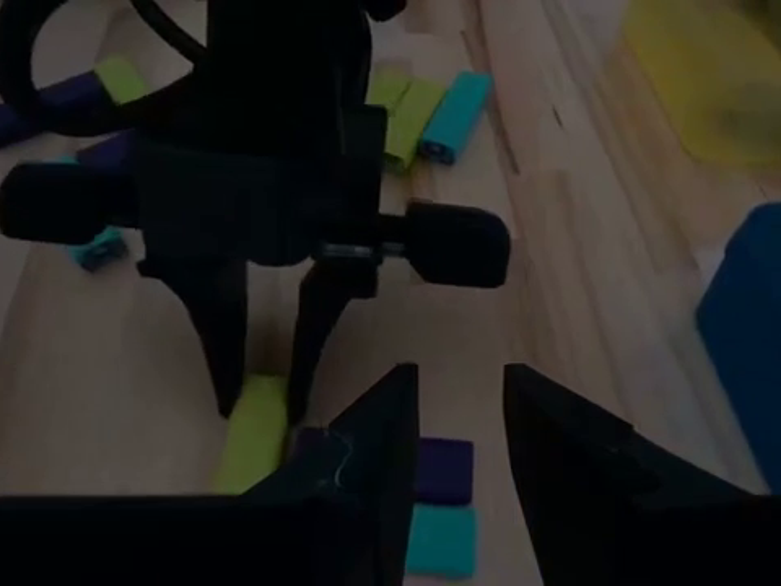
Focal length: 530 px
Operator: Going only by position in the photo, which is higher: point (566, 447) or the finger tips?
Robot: the finger tips
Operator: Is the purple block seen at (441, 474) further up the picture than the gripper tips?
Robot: no
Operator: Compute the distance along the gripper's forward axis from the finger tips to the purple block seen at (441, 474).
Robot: roughly 0.083 m
